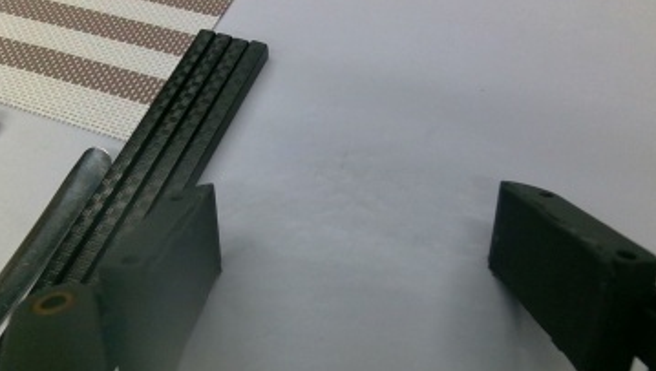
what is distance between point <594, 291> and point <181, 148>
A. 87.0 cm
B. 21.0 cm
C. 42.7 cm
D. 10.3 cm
D
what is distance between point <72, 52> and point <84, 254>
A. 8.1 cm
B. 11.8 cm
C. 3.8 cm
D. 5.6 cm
A
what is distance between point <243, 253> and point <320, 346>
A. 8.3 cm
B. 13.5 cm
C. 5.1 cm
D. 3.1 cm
D
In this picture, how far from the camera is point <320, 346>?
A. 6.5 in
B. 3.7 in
B
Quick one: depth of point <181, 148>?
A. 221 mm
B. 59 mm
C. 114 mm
C
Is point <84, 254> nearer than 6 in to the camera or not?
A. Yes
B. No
A
